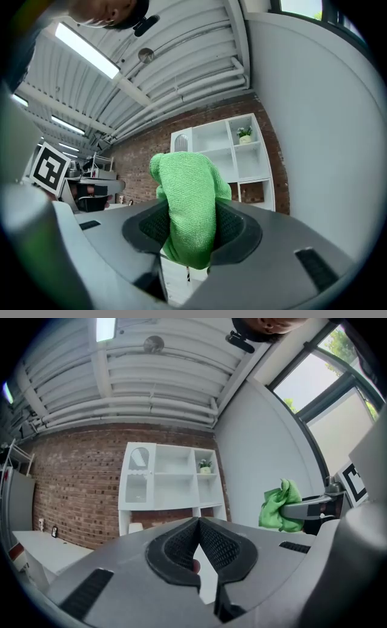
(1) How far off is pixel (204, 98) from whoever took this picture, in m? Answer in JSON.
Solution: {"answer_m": 1.35}
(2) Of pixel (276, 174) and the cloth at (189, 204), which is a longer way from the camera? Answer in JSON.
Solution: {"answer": "pixel (276, 174)"}
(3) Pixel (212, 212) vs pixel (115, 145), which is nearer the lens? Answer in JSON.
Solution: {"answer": "pixel (212, 212)"}
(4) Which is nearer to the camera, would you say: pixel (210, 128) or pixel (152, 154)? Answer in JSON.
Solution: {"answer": "pixel (210, 128)"}
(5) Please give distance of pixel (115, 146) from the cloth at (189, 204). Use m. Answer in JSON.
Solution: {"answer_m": 3.88}
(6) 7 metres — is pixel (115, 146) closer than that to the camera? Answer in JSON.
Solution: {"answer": true}
